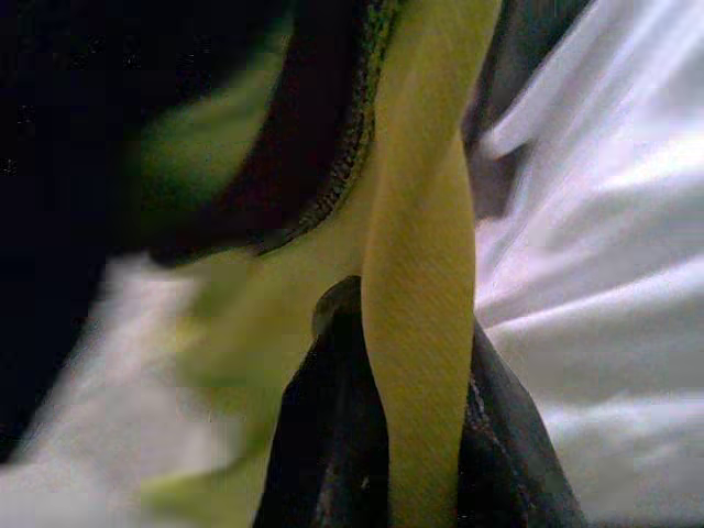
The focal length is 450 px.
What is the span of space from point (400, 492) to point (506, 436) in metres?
0.015

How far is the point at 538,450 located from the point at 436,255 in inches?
1.05

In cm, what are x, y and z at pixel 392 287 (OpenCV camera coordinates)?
(0.5, 0.4, 5.7)

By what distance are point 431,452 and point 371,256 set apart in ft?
0.086

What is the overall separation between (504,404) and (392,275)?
22mm

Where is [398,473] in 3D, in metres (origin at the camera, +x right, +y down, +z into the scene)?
(0.006, 0.027, 0.056)

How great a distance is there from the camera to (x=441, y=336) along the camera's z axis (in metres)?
0.058

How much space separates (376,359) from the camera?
5.8 centimetres

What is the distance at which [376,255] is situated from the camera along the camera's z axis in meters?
0.057

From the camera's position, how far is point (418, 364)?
58 millimetres

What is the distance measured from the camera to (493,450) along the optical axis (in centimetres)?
5.4

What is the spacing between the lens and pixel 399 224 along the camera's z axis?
2.18 inches

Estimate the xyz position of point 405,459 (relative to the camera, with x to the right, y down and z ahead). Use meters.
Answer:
(0.007, 0.026, 0.057)

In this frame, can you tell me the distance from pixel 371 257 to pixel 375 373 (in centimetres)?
1.5

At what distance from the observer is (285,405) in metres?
0.062

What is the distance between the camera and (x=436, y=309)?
2.28 inches

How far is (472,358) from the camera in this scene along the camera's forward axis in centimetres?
6.2
